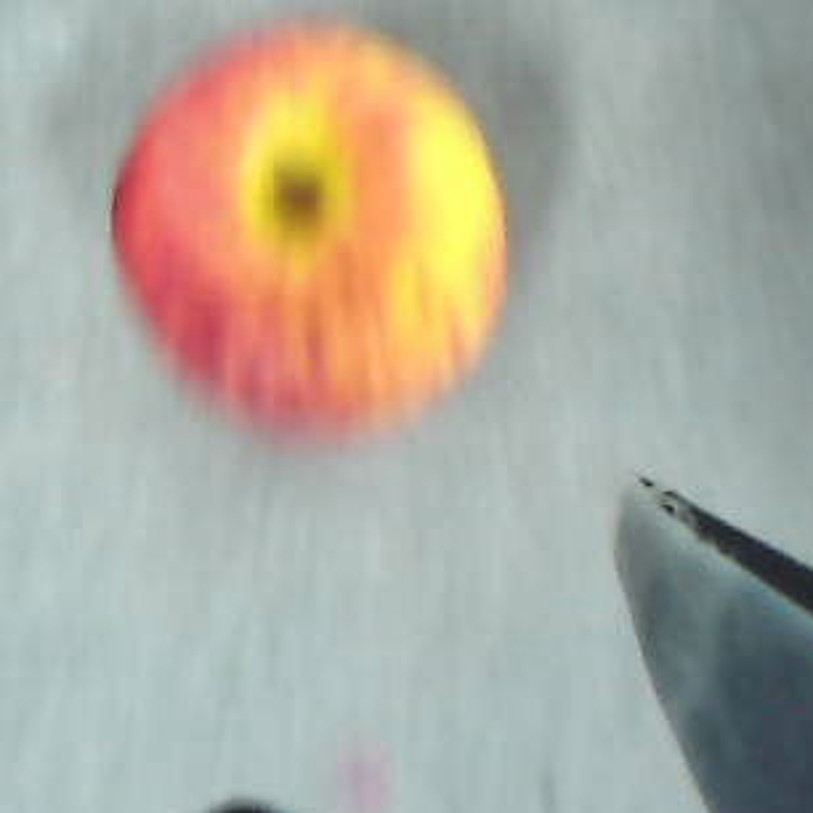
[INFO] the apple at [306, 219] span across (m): 0.068
